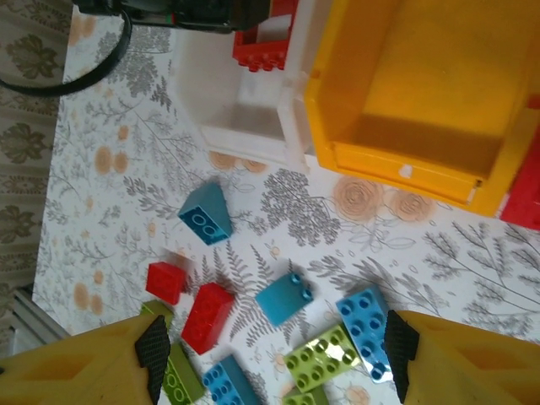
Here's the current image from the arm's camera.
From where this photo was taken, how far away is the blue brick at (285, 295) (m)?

0.274 m.

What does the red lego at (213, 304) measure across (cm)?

3.5 cm.

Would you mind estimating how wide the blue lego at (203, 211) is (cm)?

5.7 cm.

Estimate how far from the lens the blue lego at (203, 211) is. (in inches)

12.2 in.

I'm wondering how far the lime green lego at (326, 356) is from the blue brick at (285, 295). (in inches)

2.2 in.

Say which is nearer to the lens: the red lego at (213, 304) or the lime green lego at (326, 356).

The lime green lego.

